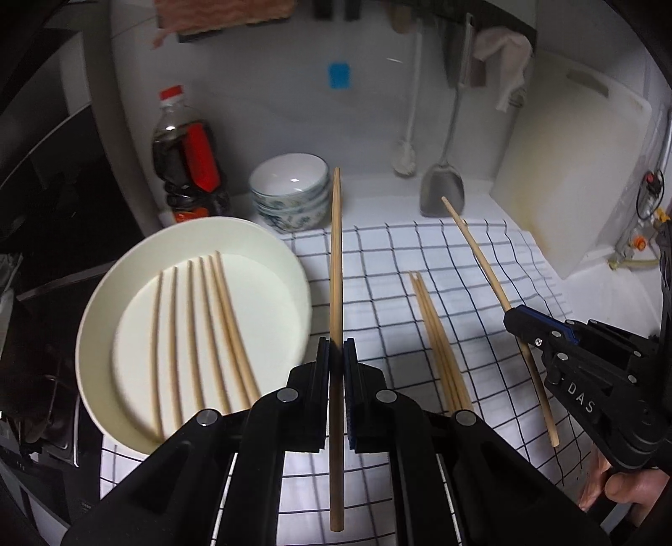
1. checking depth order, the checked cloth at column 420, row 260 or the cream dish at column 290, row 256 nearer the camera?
cream dish
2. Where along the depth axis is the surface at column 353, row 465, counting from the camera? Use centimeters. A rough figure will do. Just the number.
20
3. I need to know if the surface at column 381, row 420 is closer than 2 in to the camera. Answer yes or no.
no
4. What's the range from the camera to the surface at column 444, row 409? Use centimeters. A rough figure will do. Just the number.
23
